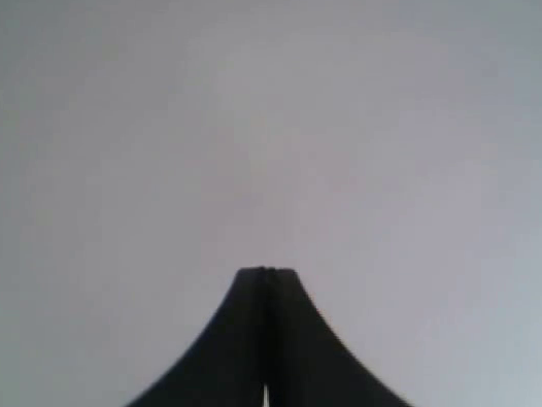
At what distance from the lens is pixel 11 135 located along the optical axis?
51.0cm

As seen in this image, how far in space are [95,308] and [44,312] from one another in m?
0.051

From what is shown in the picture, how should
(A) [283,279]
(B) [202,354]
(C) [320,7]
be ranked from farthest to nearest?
(C) [320,7] > (A) [283,279] > (B) [202,354]

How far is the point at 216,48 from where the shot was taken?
50.1 centimetres

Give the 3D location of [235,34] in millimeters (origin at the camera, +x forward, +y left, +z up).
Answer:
(499, 36, 170)

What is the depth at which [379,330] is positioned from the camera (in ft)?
1.670

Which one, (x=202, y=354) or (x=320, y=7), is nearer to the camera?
(x=202, y=354)

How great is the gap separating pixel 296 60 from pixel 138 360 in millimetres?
339

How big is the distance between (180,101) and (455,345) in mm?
361

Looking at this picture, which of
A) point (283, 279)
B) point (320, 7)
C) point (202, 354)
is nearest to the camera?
point (202, 354)

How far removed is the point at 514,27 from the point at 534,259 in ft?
0.732

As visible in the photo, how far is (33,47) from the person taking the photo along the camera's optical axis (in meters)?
0.504

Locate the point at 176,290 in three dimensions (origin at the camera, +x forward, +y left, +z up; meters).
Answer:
(0.515, 0.095, -0.086)

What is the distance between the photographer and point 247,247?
0.511 metres

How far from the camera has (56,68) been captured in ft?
1.657

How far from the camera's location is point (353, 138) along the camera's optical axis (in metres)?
0.499

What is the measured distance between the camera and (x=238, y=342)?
0.278 ft

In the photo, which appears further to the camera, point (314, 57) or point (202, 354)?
point (314, 57)

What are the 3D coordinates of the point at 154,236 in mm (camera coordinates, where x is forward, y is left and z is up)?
(513, 118, -33)

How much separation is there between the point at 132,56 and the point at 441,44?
306 millimetres

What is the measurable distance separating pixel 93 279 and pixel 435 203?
34.8 cm

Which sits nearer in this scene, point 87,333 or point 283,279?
point 283,279

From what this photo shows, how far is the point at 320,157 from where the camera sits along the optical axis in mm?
502
